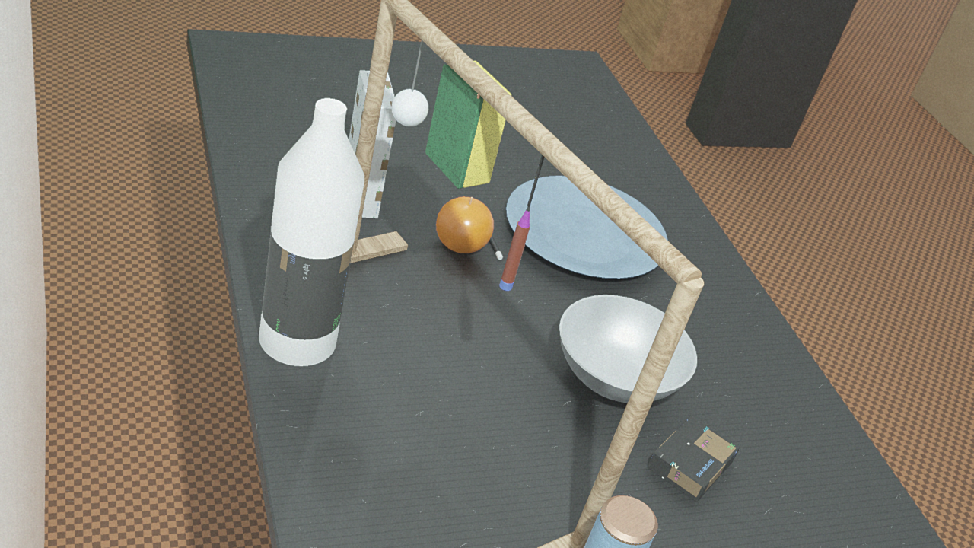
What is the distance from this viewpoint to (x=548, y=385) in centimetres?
128.2

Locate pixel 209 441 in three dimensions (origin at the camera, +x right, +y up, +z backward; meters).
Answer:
(-0.498, -0.300, -1.958)

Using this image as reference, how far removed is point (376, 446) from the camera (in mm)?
1153

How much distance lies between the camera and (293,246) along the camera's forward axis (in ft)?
3.67

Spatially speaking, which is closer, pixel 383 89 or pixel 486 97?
pixel 486 97

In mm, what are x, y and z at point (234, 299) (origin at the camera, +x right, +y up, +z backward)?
(-297, -30, -1285)

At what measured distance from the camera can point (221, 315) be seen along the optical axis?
7.265 ft

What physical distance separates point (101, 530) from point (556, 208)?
2.983 ft

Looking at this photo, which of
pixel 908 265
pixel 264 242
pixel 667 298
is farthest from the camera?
pixel 908 265

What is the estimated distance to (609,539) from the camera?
3.163ft

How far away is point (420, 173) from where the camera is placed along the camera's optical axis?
5.156 feet

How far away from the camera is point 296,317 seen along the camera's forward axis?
117.6cm

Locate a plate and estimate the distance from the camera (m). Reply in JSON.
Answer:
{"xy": [579, 230], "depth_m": 1.538}

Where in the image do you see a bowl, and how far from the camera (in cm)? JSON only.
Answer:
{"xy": [619, 345], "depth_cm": 135.4}

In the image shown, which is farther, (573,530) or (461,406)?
(461,406)

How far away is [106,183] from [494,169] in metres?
1.22

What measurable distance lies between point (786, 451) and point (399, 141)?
717 millimetres

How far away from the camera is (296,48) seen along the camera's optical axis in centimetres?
177.7

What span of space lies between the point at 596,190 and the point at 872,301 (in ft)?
6.60
